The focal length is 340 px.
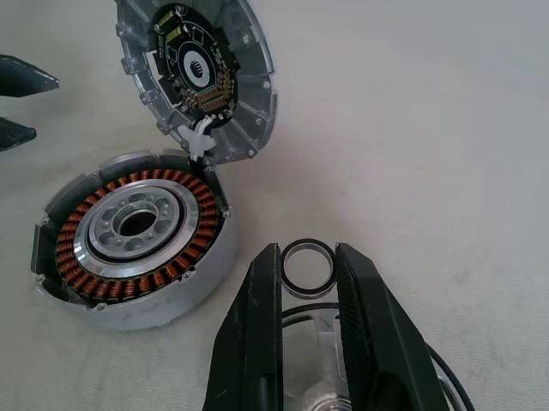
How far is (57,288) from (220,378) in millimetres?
116

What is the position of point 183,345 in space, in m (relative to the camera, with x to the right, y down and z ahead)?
(-0.038, 0.062, 0.144)

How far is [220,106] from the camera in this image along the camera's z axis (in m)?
0.151

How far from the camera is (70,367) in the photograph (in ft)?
0.464

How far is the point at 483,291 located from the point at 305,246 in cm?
9.0

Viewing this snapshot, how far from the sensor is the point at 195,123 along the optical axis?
16.7 centimetres

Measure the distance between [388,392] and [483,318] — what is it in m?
0.099

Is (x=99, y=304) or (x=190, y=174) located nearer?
(x=99, y=304)

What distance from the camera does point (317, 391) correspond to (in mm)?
108

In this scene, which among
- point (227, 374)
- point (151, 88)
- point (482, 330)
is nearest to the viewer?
point (227, 374)

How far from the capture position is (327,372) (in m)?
0.112

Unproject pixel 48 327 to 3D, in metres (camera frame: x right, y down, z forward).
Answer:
(-0.102, 0.059, 0.153)

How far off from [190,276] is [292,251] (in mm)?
50

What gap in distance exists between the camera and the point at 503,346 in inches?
5.02

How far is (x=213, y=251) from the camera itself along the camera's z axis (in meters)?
0.141

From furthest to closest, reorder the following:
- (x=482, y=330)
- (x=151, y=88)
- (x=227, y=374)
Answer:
(x=151, y=88)
(x=482, y=330)
(x=227, y=374)

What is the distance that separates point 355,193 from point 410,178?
3.4cm

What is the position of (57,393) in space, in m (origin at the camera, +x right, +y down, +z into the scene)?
(-0.086, 0.078, 0.135)

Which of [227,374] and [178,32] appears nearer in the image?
[227,374]

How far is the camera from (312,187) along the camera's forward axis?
7.50 inches

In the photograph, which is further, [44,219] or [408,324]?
[44,219]

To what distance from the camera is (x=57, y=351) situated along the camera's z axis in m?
0.146

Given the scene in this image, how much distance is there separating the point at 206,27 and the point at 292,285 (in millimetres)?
103
